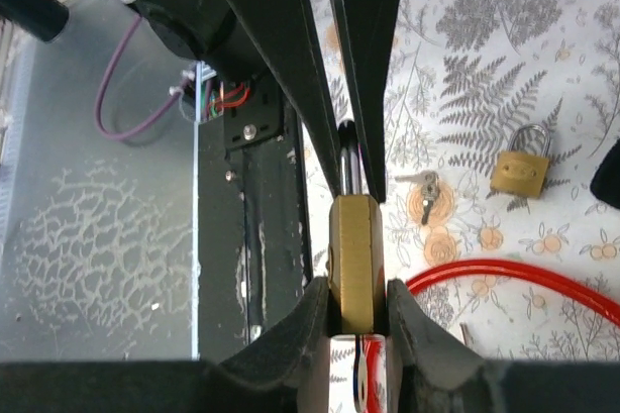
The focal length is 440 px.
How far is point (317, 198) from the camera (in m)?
0.41
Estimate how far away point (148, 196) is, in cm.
49.6
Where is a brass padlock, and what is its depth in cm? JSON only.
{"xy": [520, 172], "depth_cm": 32.5}
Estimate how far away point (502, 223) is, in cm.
33.3
